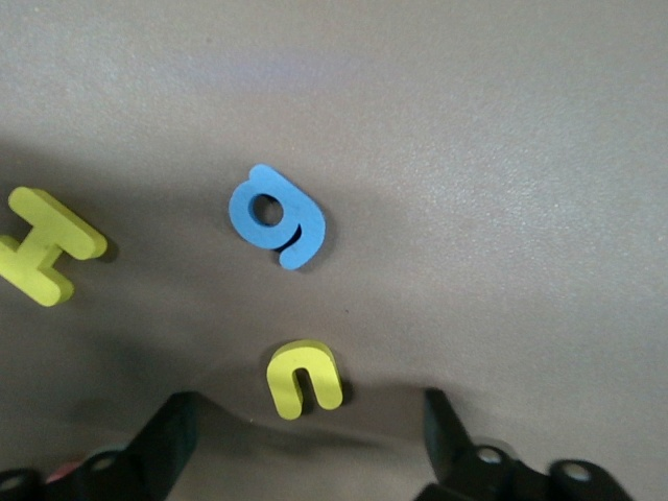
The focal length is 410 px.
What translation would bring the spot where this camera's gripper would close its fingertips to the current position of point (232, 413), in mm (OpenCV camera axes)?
(-27, -1, -18)

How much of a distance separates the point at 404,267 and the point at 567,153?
0.067m

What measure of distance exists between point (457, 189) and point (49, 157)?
0.457 feet

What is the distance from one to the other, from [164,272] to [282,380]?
2.18 inches

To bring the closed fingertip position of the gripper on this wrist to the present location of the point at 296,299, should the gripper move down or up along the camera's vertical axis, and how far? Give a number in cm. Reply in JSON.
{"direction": "up", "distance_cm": 4.3}

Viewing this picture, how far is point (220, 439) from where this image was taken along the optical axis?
0.147 m

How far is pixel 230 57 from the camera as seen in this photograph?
0.132 meters

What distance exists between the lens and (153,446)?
11.7 centimetres

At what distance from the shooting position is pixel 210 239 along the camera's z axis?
139 mm

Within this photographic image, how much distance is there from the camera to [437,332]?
0.469 feet

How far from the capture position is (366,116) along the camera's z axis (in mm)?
135

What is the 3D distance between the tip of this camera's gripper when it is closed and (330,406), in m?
0.027

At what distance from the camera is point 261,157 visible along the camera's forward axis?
0.447 ft

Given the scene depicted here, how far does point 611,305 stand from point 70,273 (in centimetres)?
19.1

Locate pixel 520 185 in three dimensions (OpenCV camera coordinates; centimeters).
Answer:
(6.3, -2.3, 13.7)

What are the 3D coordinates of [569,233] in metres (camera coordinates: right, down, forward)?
(0.081, -0.007, 0.139)

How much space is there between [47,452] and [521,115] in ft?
0.681

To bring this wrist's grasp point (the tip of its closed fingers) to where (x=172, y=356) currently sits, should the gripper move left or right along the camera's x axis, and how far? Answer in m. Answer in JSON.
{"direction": "left", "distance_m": 0.048}

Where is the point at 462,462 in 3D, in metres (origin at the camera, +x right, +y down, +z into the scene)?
(0.033, 0.054, 0.103)

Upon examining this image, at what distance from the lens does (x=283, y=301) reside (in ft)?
0.465

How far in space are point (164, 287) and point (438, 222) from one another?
98 mm

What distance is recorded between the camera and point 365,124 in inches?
5.31
